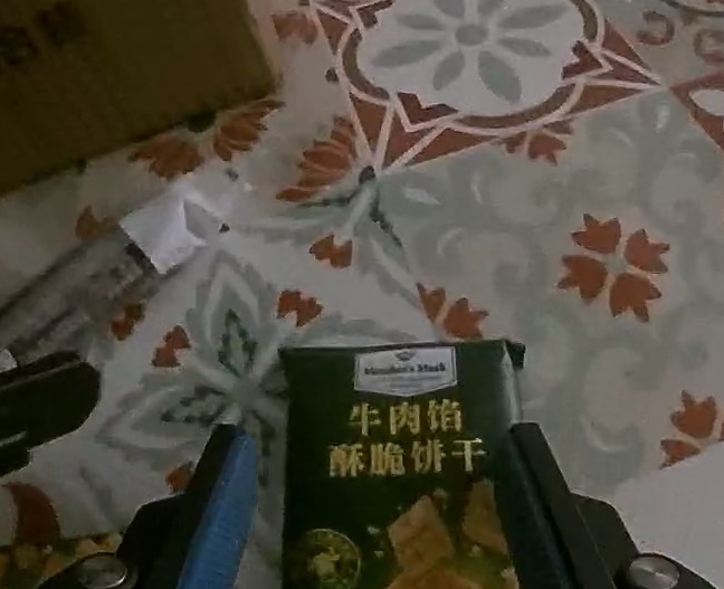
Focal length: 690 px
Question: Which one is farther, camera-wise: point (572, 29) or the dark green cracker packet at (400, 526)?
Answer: Point (572, 29)

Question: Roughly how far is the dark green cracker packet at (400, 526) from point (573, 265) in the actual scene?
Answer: 74 mm

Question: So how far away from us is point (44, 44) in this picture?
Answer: 169 mm

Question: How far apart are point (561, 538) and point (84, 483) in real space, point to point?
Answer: 117 mm

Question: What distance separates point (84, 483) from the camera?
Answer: 152 mm

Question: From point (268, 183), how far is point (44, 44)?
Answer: 77 mm

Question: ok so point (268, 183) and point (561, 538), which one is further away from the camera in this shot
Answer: Point (268, 183)

